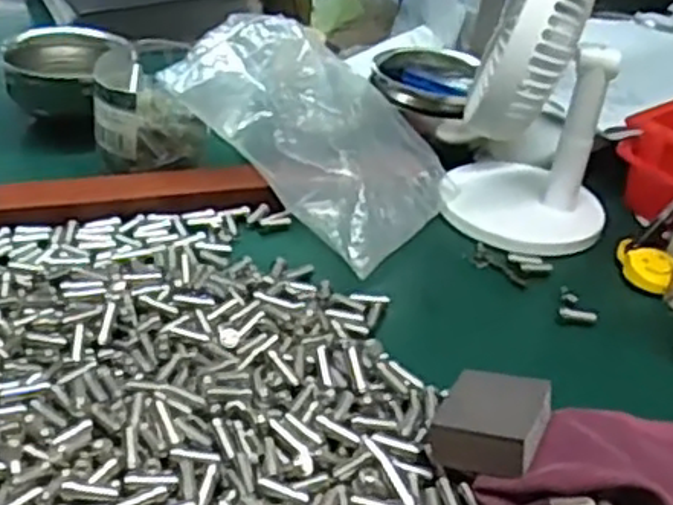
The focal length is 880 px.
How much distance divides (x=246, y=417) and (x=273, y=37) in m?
0.352

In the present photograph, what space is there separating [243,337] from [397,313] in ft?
0.924

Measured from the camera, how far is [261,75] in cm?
69.0

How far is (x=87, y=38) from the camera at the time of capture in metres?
0.796

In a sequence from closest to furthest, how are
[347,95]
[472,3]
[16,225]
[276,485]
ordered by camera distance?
[276,485], [16,225], [347,95], [472,3]

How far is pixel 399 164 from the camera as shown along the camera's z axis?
28.14 inches

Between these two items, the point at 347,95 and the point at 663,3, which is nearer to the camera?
the point at 347,95

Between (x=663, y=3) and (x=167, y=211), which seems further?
(x=663, y=3)

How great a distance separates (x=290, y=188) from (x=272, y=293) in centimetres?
11.7

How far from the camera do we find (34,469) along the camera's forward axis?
16.93 inches

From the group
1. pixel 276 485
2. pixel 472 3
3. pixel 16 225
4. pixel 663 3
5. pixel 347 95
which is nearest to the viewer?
pixel 276 485

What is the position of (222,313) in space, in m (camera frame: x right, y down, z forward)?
(-0.074, 0.039, 0.564)

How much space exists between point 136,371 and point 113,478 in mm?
94

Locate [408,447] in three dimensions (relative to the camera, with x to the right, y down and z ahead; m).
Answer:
(0.038, 0.106, 0.484)

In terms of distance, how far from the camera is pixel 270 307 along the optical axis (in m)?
0.570

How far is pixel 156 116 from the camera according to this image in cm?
69.4

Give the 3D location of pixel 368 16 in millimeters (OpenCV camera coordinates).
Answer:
(36, -265, 985)

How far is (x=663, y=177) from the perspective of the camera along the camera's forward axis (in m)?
0.722

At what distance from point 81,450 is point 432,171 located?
0.392 metres

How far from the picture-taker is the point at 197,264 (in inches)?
24.24

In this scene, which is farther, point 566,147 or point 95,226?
point 566,147

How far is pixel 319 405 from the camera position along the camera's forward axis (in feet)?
1.632

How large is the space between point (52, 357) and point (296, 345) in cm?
14.4
